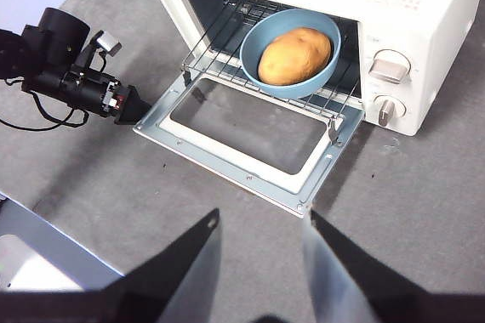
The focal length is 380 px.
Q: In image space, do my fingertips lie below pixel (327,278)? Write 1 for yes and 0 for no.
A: 0
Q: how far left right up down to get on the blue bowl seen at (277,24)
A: 1.9cm to the right, 4.0cm up
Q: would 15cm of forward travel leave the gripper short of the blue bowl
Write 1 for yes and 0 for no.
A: 1
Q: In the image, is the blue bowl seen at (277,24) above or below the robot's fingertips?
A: above
